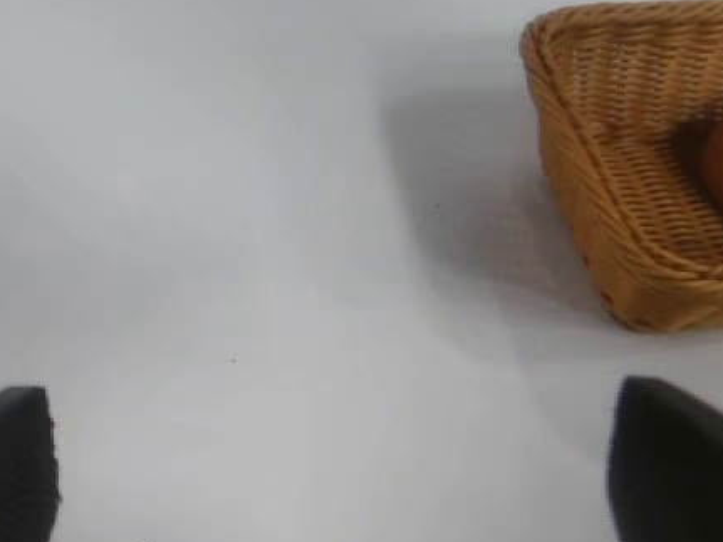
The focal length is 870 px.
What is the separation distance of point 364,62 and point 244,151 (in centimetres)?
11.6

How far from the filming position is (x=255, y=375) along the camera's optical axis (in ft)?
1.38

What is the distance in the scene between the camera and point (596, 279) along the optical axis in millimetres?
447

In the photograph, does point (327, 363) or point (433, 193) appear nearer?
point (327, 363)

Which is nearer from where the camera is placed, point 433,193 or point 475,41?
point 433,193

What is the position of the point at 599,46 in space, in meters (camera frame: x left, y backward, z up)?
(-0.132, -0.486, 0.125)

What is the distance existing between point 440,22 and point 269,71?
0.435 ft

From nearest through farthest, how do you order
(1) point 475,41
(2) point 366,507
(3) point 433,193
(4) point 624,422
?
(4) point 624,422
(2) point 366,507
(3) point 433,193
(1) point 475,41

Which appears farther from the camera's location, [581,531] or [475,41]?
[475,41]

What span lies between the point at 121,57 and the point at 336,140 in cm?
15.5

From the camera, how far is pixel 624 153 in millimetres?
514

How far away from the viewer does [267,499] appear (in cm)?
38.1

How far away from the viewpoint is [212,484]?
0.38 meters

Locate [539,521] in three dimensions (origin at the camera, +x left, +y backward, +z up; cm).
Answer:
(-7.8, -38.6, -11.0)

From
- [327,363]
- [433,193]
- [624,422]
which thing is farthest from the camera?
[433,193]

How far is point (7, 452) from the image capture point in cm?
10.6

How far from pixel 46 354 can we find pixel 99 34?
0.824 feet

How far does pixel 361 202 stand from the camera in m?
0.50

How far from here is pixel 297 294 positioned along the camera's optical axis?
0.45 meters

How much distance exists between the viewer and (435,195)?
0.51 m

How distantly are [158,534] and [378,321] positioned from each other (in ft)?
0.49

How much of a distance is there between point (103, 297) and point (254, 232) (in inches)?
3.47

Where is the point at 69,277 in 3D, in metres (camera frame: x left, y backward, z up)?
(0.151, -0.446, -0.003)
